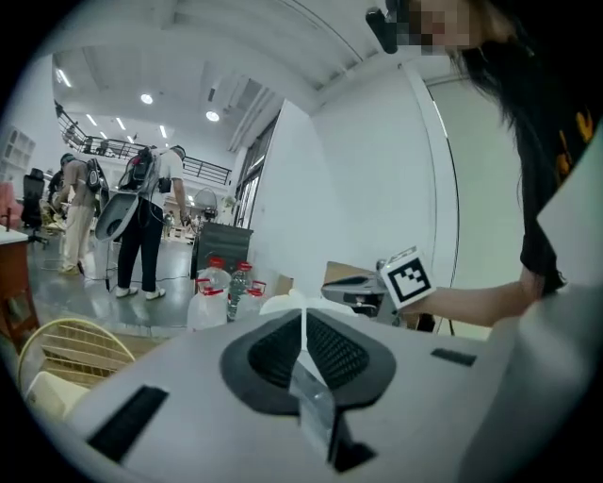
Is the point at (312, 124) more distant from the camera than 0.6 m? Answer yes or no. yes
